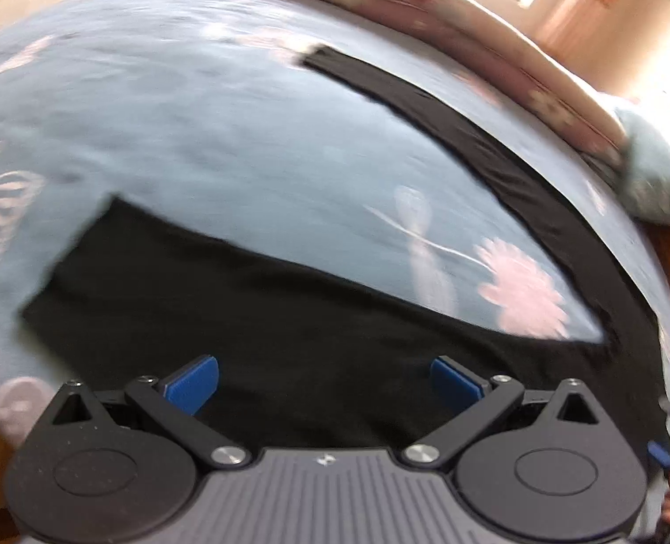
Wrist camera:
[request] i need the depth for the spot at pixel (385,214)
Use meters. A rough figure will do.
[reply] 0.29
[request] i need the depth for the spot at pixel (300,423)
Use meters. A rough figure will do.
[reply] 0.17
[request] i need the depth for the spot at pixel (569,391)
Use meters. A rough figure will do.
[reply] 0.07
